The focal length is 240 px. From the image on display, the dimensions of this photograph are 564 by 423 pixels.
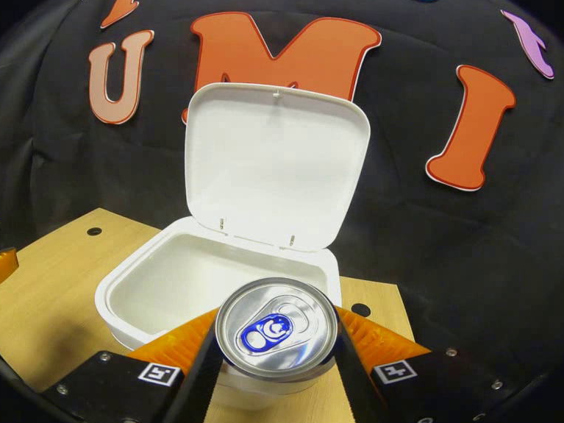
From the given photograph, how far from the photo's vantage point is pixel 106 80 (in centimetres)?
40.3

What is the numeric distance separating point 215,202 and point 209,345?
208 millimetres

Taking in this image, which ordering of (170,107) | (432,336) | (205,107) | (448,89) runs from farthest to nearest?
(432,336), (170,107), (448,89), (205,107)

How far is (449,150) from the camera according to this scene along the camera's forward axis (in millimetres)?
358

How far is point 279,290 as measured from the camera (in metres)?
0.120

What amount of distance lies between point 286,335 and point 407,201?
447mm

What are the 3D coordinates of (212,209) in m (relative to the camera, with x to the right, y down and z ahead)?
(-0.086, -0.003, 0.282)

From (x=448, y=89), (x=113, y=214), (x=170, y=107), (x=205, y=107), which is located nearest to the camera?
(x=205, y=107)

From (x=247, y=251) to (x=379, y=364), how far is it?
23.0 cm

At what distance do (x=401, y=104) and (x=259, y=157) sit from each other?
0.295 metres

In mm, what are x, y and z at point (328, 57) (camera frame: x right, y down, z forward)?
(80, -290, 308)

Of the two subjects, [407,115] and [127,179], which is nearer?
[407,115]

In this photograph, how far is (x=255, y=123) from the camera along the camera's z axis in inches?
8.65

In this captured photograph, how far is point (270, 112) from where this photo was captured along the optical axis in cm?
21.1

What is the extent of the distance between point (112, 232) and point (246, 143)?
0.690 m

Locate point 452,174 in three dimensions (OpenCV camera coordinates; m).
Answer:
(0.350, -0.084, 0.384)

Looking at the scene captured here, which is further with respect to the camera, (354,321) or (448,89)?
(448,89)

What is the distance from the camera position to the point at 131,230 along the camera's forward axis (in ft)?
2.221

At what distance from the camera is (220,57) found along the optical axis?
1.105 feet

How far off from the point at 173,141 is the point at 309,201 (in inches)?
15.43

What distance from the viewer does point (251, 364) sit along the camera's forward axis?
9.2 centimetres

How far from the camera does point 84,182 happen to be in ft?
2.048

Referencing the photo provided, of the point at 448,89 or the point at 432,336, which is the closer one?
the point at 448,89
